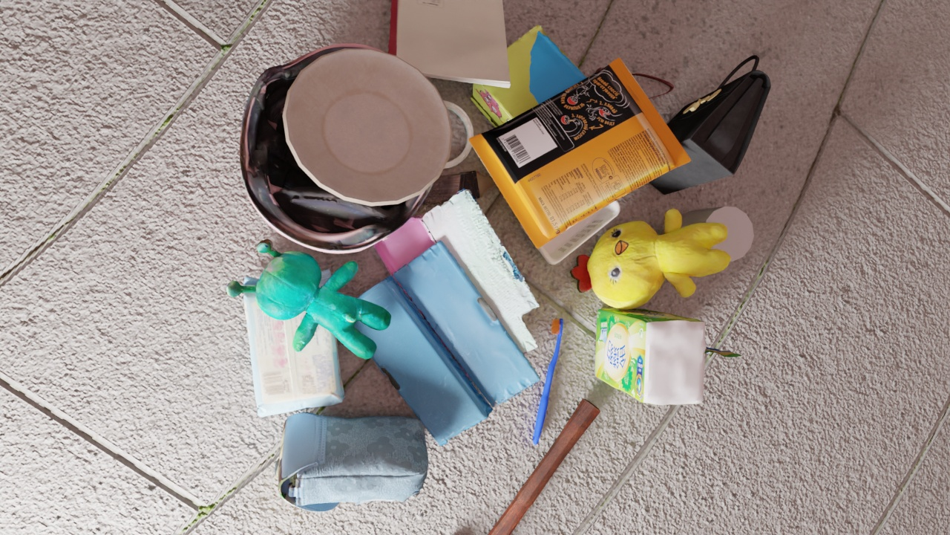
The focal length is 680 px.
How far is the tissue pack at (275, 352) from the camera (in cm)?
87.7
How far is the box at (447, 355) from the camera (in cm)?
89.3
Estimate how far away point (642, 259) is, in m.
0.87
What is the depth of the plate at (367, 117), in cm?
76.9
